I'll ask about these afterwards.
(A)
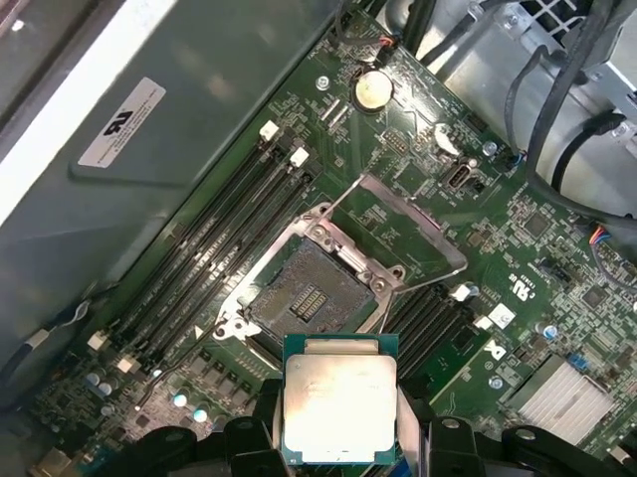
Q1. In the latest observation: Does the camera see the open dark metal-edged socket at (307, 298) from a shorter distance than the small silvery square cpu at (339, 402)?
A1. no

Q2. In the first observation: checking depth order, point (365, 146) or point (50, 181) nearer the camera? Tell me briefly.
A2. point (50, 181)

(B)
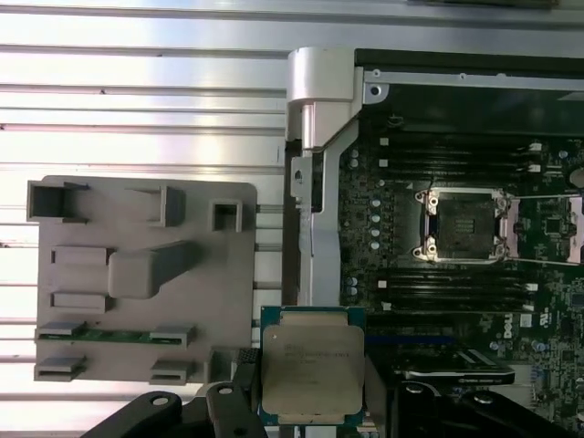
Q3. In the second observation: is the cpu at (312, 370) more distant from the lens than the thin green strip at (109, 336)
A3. no

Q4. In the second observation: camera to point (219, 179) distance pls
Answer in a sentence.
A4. I'd say 373 mm.

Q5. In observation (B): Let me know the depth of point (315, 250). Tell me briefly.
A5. Estimated at 210 mm.

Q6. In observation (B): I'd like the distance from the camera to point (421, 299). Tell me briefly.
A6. Estimated at 361 mm.

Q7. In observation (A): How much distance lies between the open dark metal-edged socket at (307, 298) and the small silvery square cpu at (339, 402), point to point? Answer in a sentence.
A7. It's about 87 mm.

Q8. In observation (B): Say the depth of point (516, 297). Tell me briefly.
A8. 357 mm or so.

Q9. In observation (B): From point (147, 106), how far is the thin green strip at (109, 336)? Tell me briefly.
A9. Best guess: 235 mm.

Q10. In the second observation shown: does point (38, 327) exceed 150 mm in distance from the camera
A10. yes

